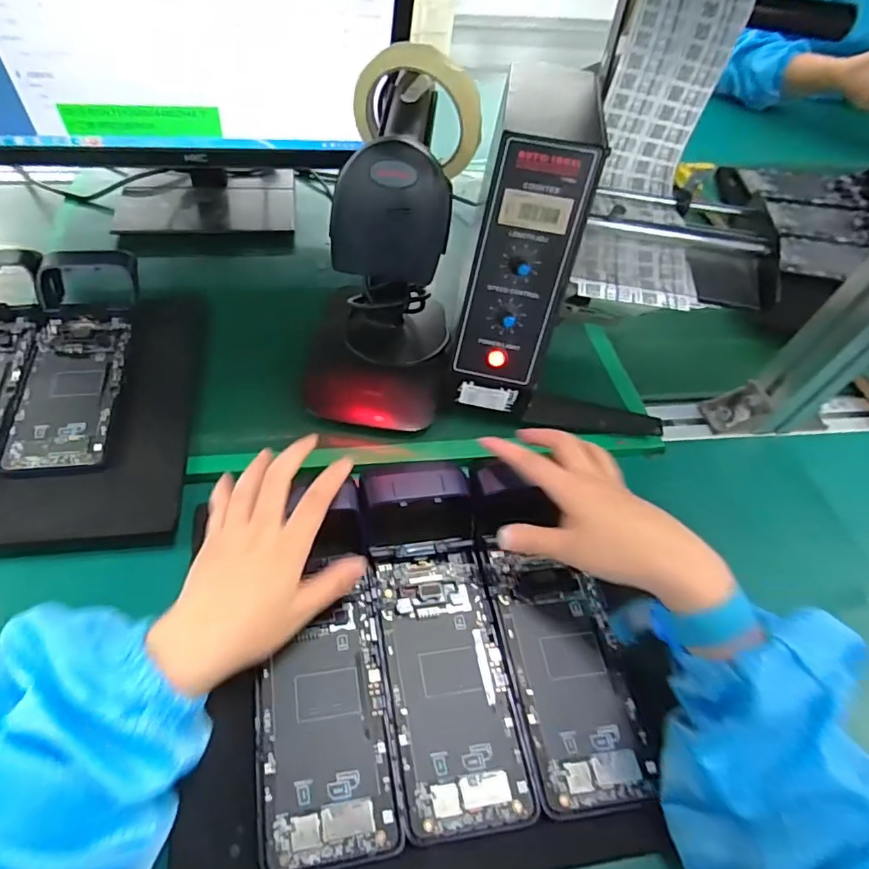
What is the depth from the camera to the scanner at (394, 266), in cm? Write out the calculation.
Edge pixels: (421, 74), (365, 429)
Actual span across the view: about 28.0 cm
Span in pixels = sqrt((421 - 365)^2 + (429 - 74)^2) = 359 px
Focal length: about 540 px
Distance = focal length * actual span / span in pixels = 540 * 28.0 / 359 = 42.1 cm
